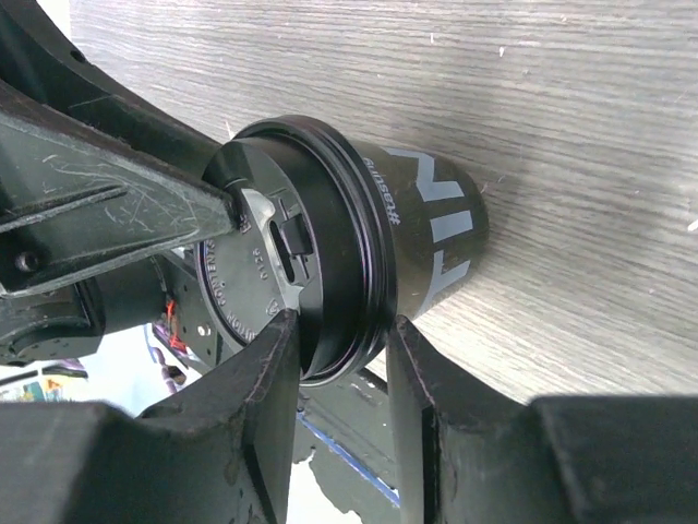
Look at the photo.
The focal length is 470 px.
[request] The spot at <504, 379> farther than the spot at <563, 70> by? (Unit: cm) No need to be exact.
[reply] around 4 cm
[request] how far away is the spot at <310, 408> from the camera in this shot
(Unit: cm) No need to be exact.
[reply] around 31 cm
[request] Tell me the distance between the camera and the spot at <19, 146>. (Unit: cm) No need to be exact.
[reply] around 14 cm
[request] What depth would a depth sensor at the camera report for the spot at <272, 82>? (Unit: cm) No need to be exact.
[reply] around 29 cm
